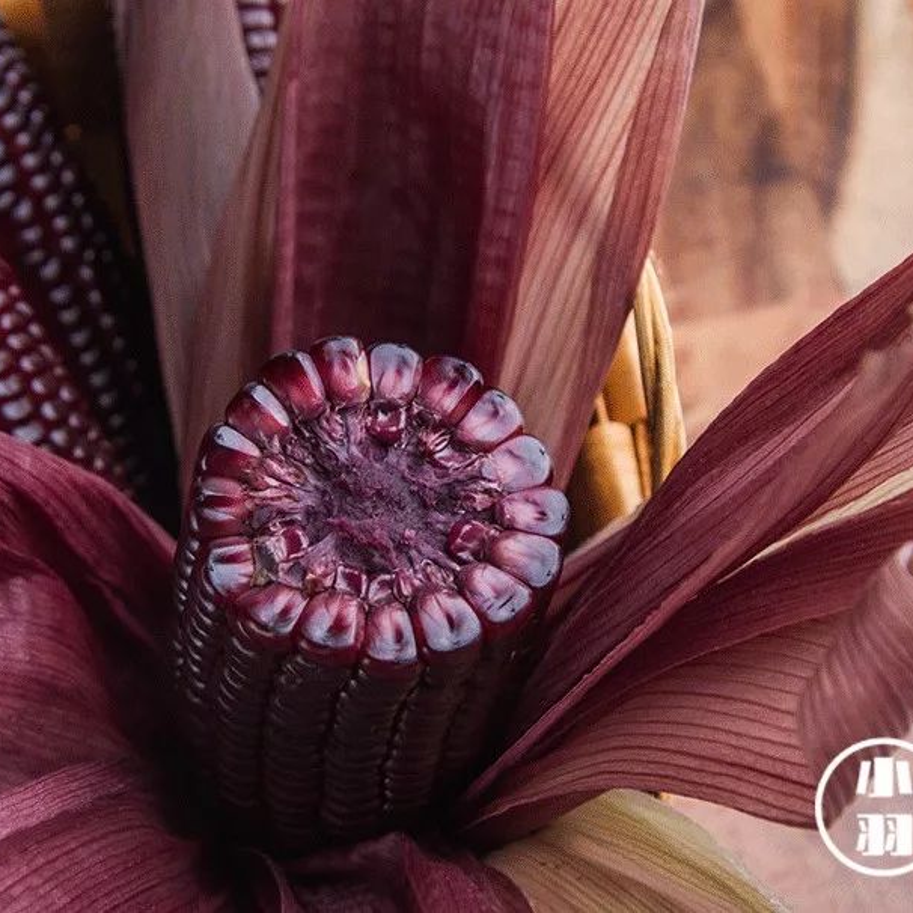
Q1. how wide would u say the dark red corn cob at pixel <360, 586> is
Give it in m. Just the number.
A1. 0.044

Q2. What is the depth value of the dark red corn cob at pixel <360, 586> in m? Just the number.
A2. 0.241

